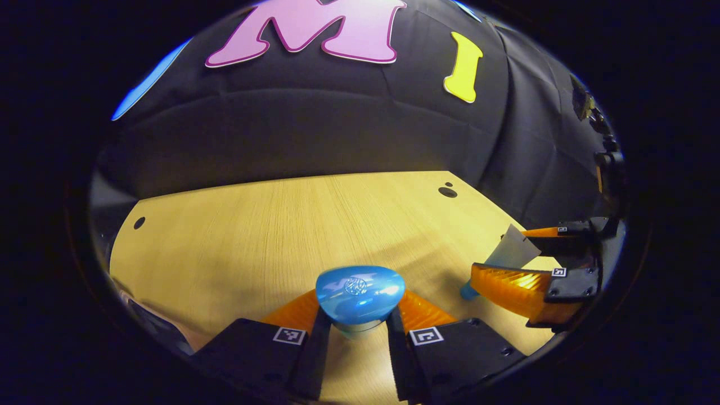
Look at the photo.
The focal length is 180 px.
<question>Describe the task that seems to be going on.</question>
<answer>Two grippers seem to be handling objects above a table, with the nearer one holding a shiny blue-topped item.</answer>
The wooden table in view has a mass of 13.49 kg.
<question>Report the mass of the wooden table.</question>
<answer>The wooden table has a mass of 13.49 kg.</answer>
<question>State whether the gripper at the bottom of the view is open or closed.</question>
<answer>The gripper is closed around an object.</answer>
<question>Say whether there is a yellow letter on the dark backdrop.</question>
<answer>Yes, a yellow letter I is on the dark backdrop.</answer>
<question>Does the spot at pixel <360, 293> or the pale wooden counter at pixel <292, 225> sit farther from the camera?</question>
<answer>pale wooden counter</answer>
